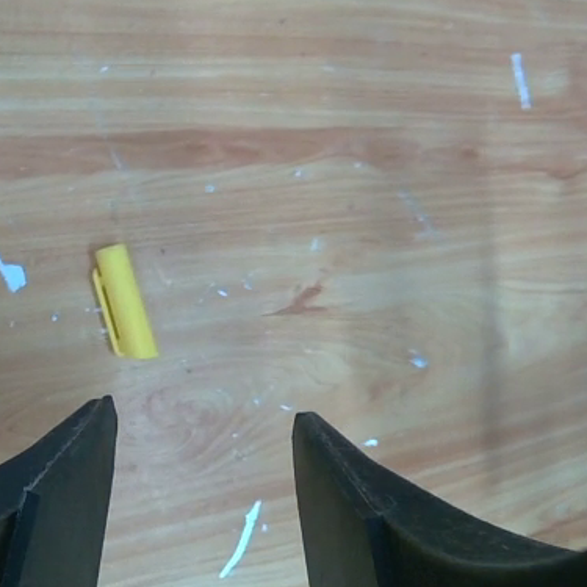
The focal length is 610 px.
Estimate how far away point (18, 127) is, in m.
0.21
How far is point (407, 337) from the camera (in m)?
0.27
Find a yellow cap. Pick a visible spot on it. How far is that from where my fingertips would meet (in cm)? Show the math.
Where the fingertips would meet: at (202, 421), depth ≈ 14.9 cm
Yellow cap: at (113, 277), depth ≈ 21.4 cm
Forward = object depth − fingertip depth = 21.4 − 14.9 = 6.5 cm
Right of the fingertips ≈ -3.1 cm
Down from the fingertips ≈ -4.2 cm
Distance = √(forward² + right² + down²) = √(6.5² + (-3.1)² + (-4.2)²) = 8.3 cm
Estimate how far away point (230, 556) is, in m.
0.25
